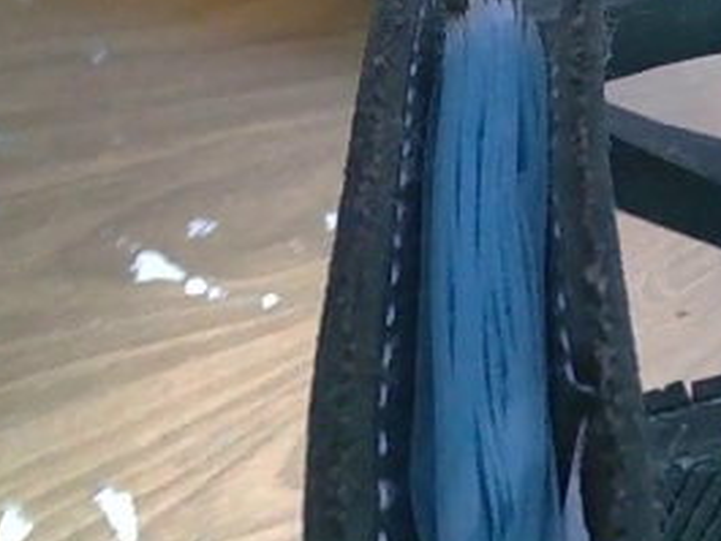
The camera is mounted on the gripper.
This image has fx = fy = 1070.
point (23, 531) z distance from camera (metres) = 0.220
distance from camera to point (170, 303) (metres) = 0.262
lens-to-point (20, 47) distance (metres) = 0.253
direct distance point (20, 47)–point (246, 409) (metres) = 0.100
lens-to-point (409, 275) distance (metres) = 0.062
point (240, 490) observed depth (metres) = 0.261
